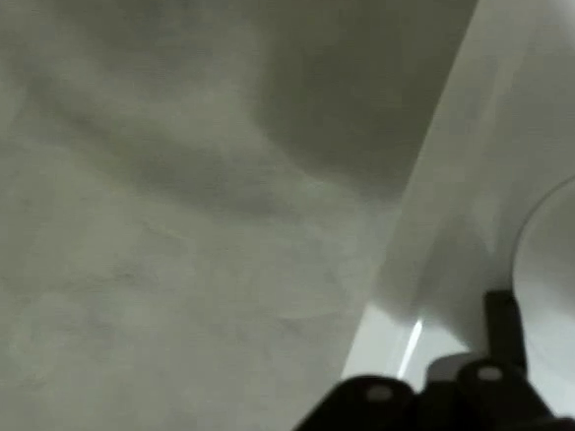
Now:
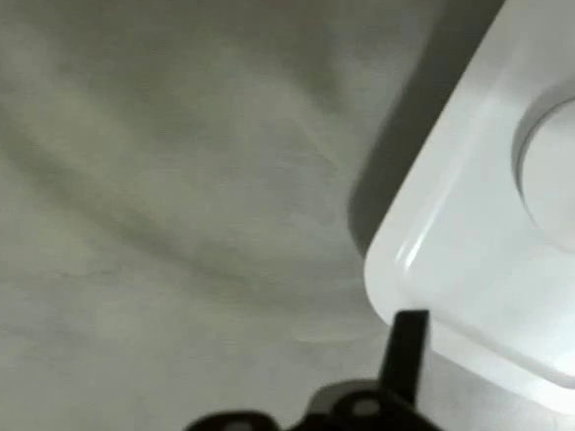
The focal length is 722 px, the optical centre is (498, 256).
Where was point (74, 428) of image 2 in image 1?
[111, 403]
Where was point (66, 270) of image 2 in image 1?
[95, 274]
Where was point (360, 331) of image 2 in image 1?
[333, 304]
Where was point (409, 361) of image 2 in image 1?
on the gripper
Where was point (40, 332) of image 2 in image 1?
[79, 326]
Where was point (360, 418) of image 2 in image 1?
on the gripper
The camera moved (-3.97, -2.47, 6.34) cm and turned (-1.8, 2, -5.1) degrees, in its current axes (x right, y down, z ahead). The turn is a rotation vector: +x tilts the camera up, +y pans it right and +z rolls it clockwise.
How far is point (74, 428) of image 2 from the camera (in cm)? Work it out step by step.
Match in image 1: (111, 403)
Lens distortion: small
Without the rotation = (111, 403) rotated by (1.8, -2, 5.1) degrees = (69, 346)
Shift in y = 346 − 428 = -82 px
Pixels from centre = 346 − 256 = 90 px
Depth = (focal length × move down − pixels from centre × move ahead) ÷ shift = (722 × (-2.47) − 90 × 6.34) ÷ (-82) = (-1783.34 − 570.6) ÷ (-82) = -2353.94 ÷ (-82) = 28.7 cm
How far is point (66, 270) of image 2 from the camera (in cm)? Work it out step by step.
Match in image 1: (95, 274)
Lens distortion: small
Without the rotation = (95, 274) rotated by (1.8, -2, 5.1) degrees = (62, 214)
Shift in y = 214 − 270 = -56 px
Pixels from centre = 214 − 256 = -42 px
Depth = (focal length × move down − pixels from centre × move ahead) ÷ shift = (722 × (-2.47) − (-42) × 6.34) ÷ (-56) = (-1783.34 − (-266.28)) ÷ (-56) = -1517.06 ÷ (-56) = 27.1 cm
